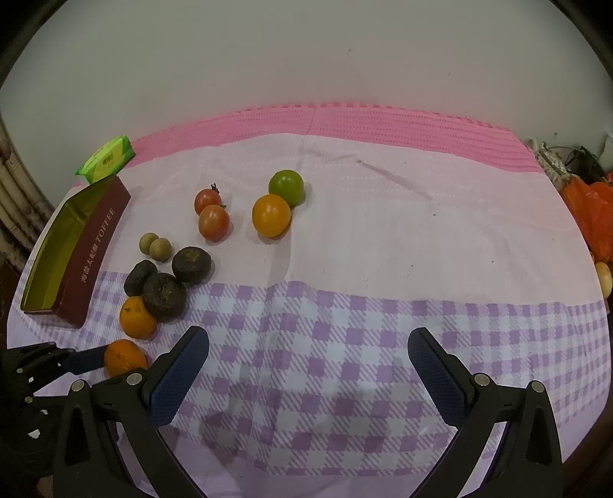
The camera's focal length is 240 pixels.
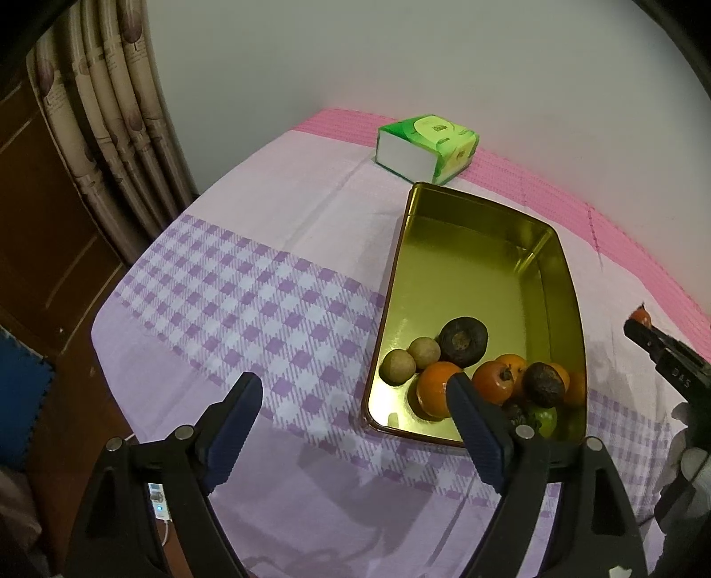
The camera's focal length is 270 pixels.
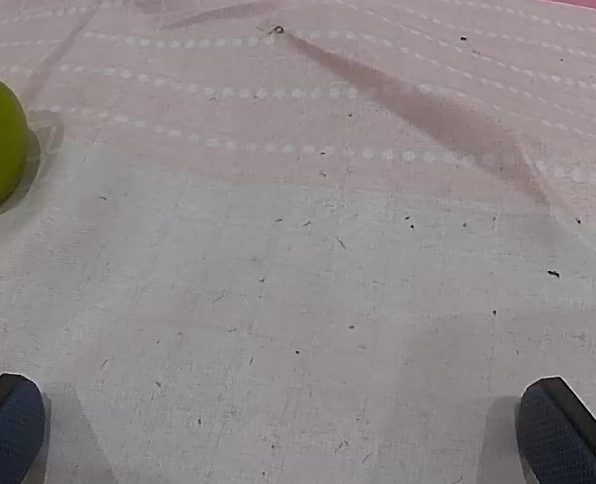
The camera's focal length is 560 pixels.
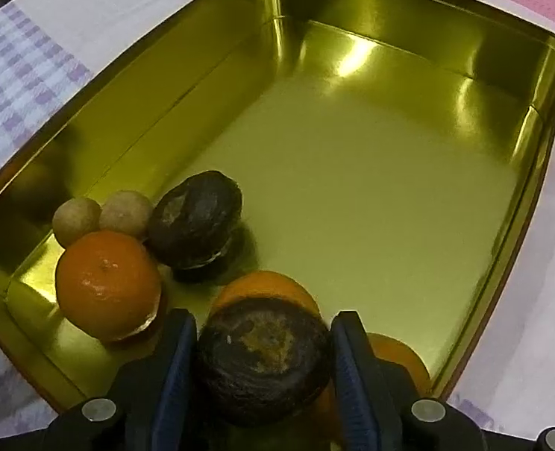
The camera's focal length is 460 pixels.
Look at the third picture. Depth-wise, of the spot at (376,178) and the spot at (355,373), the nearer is the spot at (355,373).
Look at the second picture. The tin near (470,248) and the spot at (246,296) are 23.4 cm apart.
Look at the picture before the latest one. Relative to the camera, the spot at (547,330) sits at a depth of 12.2 cm.
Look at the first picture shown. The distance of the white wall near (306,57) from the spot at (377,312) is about 44.0 cm.
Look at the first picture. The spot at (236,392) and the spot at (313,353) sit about 6.4 cm from each other.
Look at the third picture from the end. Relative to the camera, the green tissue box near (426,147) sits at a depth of 28.4 cm.
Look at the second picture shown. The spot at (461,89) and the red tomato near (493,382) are 47.8 cm apart.
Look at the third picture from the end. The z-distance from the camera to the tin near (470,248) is 27.6 cm.
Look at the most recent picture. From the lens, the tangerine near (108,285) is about 15.1 cm away.
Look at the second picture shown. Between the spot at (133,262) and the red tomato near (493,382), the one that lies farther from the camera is the spot at (133,262).
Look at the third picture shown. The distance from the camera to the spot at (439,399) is 11.4 cm.
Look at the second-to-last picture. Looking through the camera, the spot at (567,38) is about 19.3 cm away.
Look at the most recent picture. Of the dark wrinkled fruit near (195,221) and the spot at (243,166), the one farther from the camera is the spot at (243,166).
